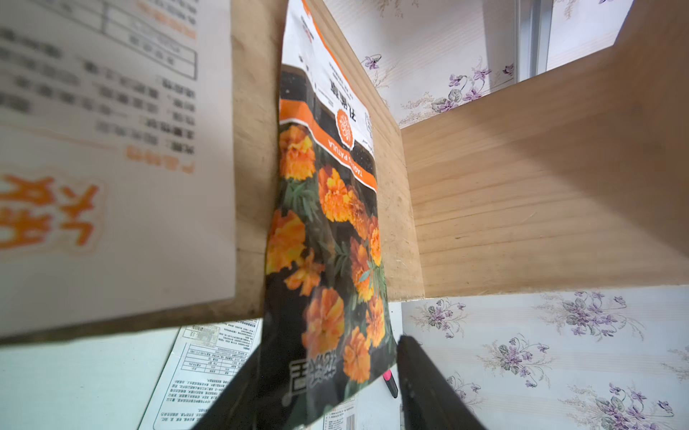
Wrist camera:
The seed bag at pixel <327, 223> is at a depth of 10.6 centimetres.
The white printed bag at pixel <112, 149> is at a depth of 4.8 centimetres.
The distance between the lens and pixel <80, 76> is 4.6 centimetres.
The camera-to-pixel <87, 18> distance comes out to 4.9 centimetres.
